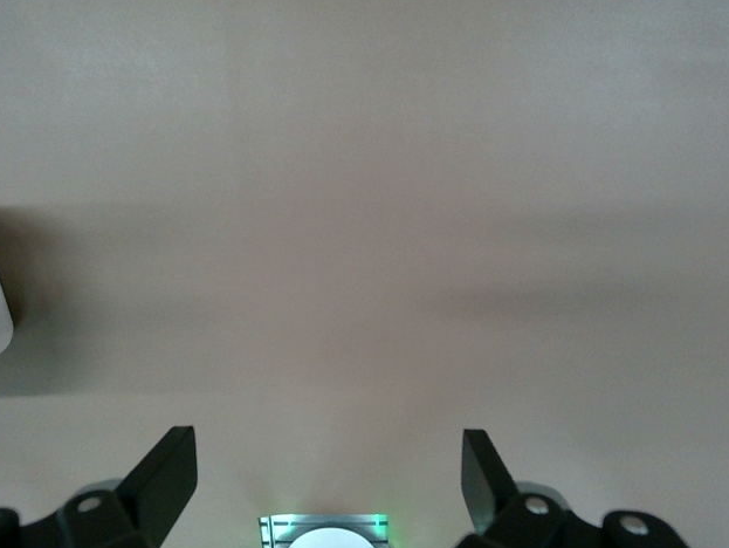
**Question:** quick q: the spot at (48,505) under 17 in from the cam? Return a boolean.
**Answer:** False

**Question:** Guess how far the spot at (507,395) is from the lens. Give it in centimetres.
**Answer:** That's 61.4 cm.

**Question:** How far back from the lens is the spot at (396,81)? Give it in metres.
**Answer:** Looks like 0.489 m.

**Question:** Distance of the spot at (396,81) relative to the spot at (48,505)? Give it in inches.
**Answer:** Best guess: 30.6 in.

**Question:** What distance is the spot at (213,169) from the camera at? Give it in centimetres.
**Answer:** The depth is 51.9 cm.

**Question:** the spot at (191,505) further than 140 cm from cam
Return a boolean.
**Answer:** False

